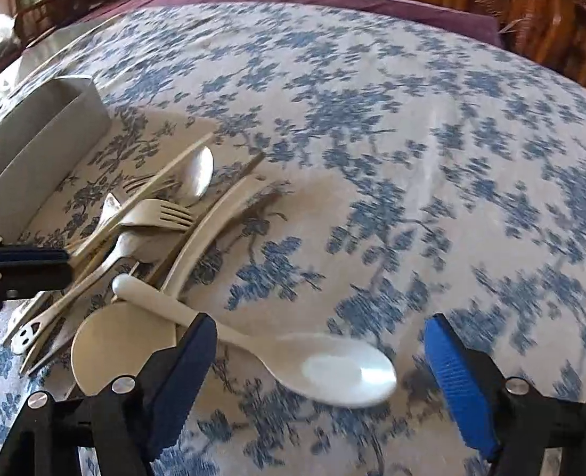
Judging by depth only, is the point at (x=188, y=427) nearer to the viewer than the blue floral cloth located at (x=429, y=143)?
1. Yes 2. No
1.
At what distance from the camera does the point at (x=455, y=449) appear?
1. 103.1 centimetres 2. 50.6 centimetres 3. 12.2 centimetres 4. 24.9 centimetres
3.
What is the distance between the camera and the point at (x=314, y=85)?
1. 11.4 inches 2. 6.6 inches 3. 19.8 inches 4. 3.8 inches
1.
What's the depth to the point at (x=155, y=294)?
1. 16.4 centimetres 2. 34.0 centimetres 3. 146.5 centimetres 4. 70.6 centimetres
1.
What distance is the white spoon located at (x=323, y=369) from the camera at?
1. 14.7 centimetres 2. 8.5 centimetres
1.
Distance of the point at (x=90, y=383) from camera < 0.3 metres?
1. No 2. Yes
2.
